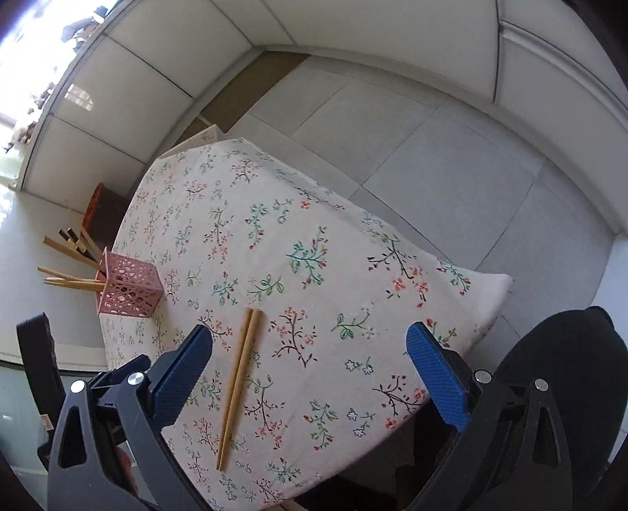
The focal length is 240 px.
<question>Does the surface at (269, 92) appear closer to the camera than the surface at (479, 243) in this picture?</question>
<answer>Nope.</answer>
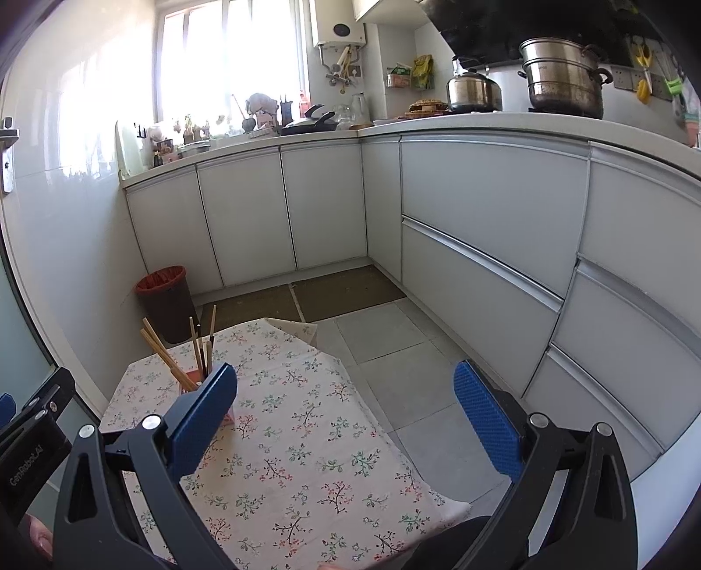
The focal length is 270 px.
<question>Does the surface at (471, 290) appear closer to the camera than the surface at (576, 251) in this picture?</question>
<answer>Nope.</answer>
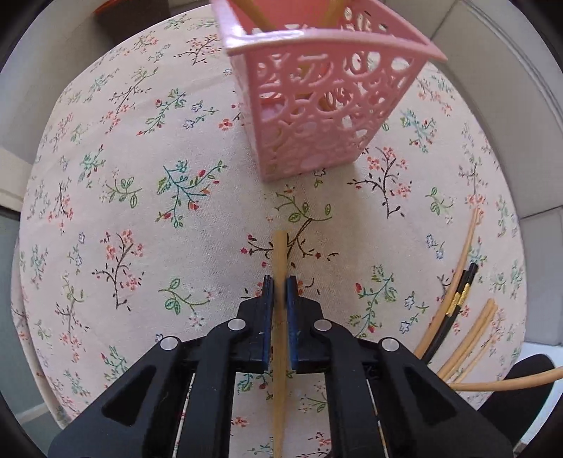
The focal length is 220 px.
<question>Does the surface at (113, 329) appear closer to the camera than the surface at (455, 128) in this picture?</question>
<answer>Yep.</answer>
